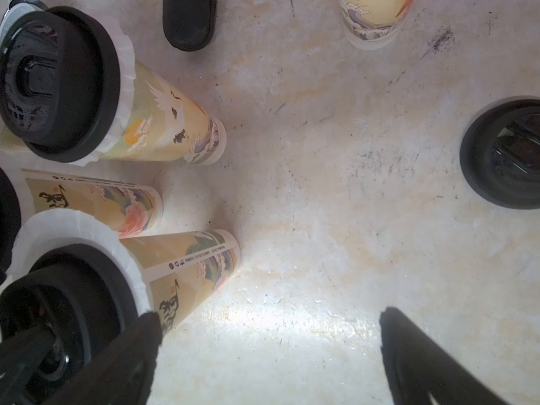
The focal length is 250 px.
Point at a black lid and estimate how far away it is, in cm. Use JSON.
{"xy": [527, 147], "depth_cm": 21.4}
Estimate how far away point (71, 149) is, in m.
0.16
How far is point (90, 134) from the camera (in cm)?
15.5
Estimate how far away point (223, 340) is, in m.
0.32
